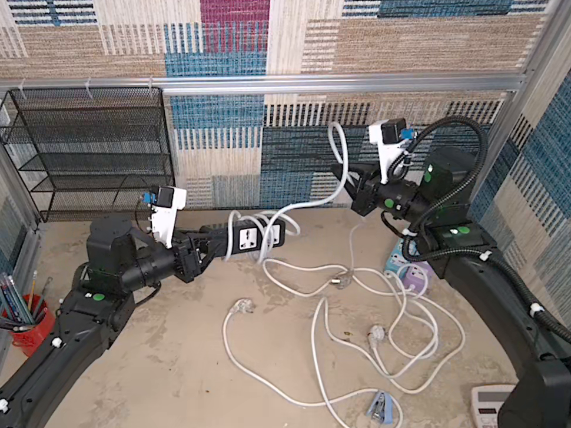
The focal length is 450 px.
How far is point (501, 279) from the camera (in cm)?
54.7
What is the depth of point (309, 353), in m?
0.912
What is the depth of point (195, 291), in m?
1.067
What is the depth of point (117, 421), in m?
0.879
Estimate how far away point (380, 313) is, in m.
1.028
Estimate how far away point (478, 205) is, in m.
1.190
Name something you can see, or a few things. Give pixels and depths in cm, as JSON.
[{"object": "pens in red cup", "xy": [18, 315], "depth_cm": 91.9}, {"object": "black wire shelf rack", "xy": [62, 139], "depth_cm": 108.3}, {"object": "blue binder clip", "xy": [382, 408], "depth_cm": 86.5}]
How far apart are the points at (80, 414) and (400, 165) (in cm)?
74.8
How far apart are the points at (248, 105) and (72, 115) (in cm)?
40.9
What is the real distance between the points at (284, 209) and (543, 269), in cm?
62.6
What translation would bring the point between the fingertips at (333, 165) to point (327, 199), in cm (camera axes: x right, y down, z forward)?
-2.4, 6.7, -6.0
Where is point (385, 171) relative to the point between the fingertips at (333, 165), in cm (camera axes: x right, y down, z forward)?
5.9, 2.7, -9.0
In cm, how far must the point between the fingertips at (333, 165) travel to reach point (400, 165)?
12.7
